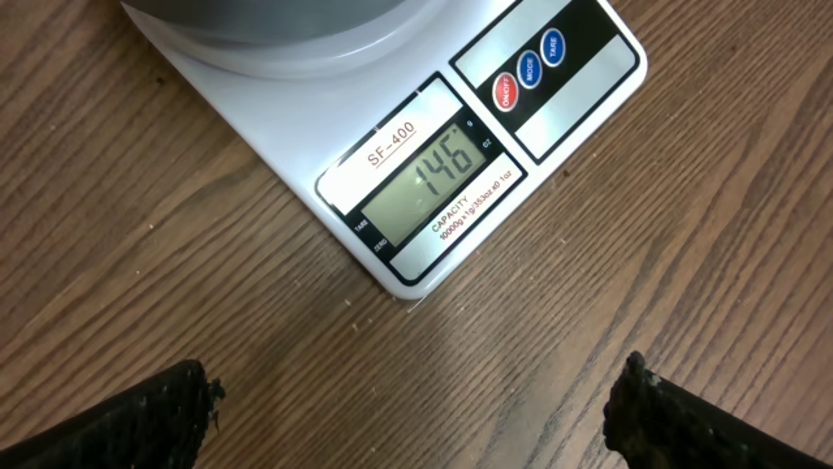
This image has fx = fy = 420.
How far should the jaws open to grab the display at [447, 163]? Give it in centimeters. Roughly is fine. 2 centimeters
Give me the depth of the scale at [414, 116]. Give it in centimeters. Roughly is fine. 17 centimeters
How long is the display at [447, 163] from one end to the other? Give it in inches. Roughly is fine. 2 inches
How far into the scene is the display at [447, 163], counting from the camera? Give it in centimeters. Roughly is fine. 17 centimeters
